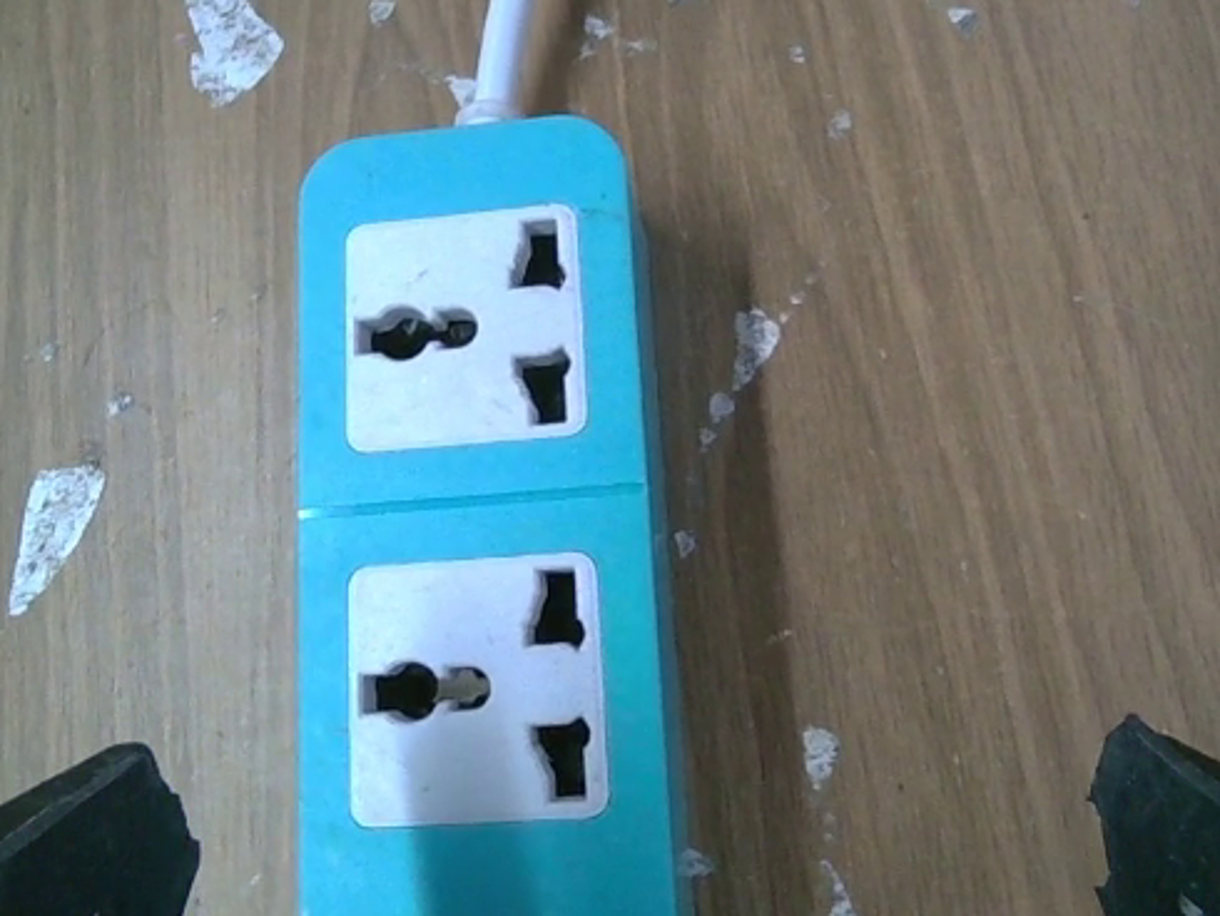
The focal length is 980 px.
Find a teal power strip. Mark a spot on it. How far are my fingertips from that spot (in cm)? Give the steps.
Where the fingertips would meet: at (641, 796), depth ≈ 9.6 cm
Teal power strip: at (496, 907), depth ≈ 12.2 cm
Ahead = object depth - fingertip depth = 12.2 - 9.6 = 2.6 cm
Right of the fingertips ≈ -1.8 cm
Down from the fingertips ≈ 2.3 cm
Distance = √(ahead² + right² + down²) = √(2.6² + (-1.8)² + 2.3²) = 3.9 cm
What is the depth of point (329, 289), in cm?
13.9
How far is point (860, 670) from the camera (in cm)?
15.2
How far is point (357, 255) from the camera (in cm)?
13.9
